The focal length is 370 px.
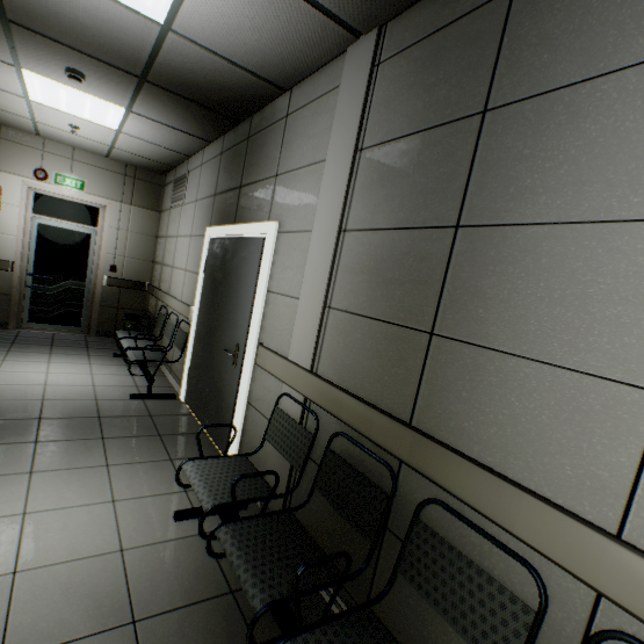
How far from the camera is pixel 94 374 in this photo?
4925 mm

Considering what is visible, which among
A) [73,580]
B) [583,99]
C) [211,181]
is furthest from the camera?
[211,181]

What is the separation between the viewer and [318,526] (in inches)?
87.7

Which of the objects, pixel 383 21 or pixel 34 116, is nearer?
pixel 383 21

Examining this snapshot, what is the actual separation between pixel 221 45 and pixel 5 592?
140 inches

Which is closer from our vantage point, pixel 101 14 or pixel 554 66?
pixel 554 66

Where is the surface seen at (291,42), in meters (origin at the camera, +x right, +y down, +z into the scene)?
(-0.21, -1.86, 2.55)

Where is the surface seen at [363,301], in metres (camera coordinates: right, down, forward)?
(0.23, -0.11, 2.13)

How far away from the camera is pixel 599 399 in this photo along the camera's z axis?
1.19 m

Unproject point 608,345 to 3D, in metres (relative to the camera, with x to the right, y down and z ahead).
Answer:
(0.89, 0.08, 1.19)

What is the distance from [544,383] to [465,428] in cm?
36

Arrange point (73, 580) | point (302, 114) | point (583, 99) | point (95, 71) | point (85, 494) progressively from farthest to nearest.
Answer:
1. point (95, 71)
2. point (302, 114)
3. point (85, 494)
4. point (73, 580)
5. point (583, 99)

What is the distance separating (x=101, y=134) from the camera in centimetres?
530

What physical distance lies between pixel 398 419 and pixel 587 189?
115 centimetres

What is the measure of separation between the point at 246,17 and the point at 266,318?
2.01 meters

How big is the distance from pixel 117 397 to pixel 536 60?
4.71 m

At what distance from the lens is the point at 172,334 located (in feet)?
17.1

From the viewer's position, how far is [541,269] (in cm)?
139

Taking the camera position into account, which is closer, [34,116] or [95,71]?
[95,71]

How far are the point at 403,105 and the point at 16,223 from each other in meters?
6.90

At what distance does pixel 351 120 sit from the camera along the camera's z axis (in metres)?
2.38

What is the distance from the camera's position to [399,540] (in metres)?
1.73

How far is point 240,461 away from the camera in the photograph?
2.50 meters
